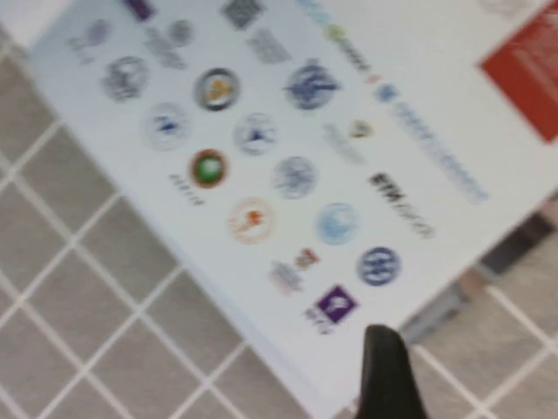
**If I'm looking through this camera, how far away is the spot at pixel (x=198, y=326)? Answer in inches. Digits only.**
10.0

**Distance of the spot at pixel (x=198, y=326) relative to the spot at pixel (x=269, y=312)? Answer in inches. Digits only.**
1.5

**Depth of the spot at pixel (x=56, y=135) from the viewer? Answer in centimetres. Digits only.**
25.9

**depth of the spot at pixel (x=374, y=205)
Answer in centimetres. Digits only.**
22.6

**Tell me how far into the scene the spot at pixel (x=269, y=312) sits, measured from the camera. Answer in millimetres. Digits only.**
240

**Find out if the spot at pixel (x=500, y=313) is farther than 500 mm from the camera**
No

